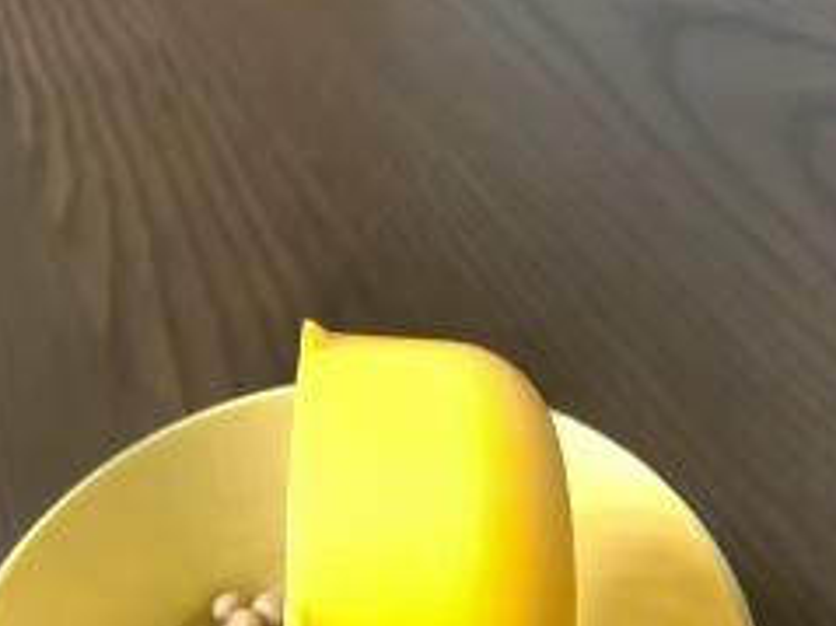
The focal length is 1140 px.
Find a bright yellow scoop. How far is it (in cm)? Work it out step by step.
Pixel: (431, 561)
Edges: (288, 591), (575, 600)
Apparent size = sqrt((575 - 288)^2 + (600 - 591)^2) = 287 px
Physical size: about 3.0 cm
Depth = focal length * physical size / apparent size = 1140 * 3.0 / 287 = 11.9 cm
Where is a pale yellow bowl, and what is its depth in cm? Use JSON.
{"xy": [162, 533], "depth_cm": 21.1}
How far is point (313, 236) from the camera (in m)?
0.386
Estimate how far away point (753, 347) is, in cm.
31.1
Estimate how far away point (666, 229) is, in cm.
35.4
